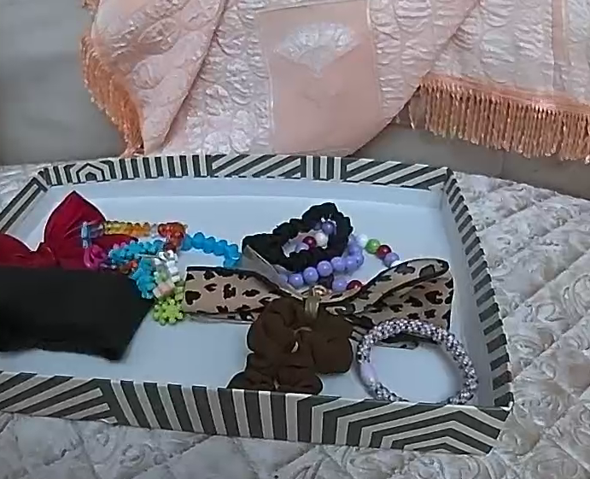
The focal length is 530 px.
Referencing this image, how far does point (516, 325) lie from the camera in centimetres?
29.9

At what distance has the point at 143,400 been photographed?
8.63 inches

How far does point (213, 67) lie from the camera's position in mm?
477

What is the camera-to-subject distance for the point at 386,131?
464 millimetres

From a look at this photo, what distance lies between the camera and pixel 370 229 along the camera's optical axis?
37.7 centimetres

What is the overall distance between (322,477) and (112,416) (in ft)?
0.34

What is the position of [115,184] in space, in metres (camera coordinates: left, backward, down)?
(0.145, -0.421, -0.051)

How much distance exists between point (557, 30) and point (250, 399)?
1.265 feet

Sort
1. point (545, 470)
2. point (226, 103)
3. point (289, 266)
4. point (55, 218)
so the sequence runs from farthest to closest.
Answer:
point (226, 103)
point (55, 218)
point (289, 266)
point (545, 470)

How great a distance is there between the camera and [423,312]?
0.27 m

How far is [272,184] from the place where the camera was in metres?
0.41

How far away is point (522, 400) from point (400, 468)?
8.3 cm

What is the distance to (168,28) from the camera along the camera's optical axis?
0.45 meters

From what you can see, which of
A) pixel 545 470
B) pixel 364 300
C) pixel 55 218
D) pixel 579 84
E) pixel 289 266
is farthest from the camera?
pixel 579 84

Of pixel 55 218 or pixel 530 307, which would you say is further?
pixel 55 218

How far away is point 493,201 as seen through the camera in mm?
431

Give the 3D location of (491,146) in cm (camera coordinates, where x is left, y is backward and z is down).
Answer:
(-17.0, -44.0, -9.0)

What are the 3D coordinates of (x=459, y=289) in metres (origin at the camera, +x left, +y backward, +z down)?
(-0.103, -0.319, 0.027)

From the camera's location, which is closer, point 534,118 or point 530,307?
point 530,307

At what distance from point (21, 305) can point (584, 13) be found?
468mm

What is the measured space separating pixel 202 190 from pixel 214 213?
3.1cm

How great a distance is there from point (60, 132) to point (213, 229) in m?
0.31

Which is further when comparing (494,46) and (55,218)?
(494,46)
